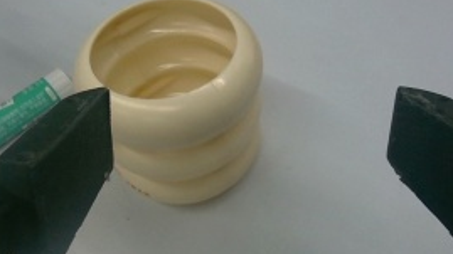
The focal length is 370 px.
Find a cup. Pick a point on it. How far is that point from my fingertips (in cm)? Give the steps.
Where the fingertips would meet: pixel (245, 106), depth ~ 11.2 cm
Cup: pixel (170, 106), depth ~ 16.6 cm
Ahead = object depth - fingertip depth = 16.6 - 11.2 = 5.4 cm
Right of the fingertips ~ -3.0 cm
Down from the fingertips ~ 0.3 cm
Straight-line distance = sqrt(ahead**2 + right**2 + down**2) = sqrt(5.4**2 + (-3.0)**2 + 0.3**2) = 6.2 cm
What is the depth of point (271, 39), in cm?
32.9
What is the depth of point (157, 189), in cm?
21.1
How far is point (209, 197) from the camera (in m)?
0.222
